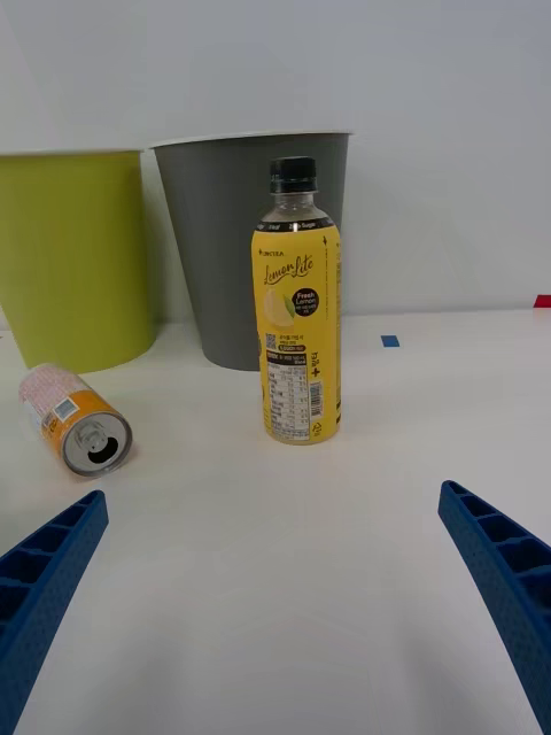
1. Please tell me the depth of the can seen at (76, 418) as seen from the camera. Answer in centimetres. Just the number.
32
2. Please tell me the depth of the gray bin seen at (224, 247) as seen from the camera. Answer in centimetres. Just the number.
43
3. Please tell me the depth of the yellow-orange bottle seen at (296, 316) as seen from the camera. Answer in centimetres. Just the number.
31
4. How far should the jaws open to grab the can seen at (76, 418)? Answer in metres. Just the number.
0.05
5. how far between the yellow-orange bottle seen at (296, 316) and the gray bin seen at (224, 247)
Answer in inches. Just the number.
6
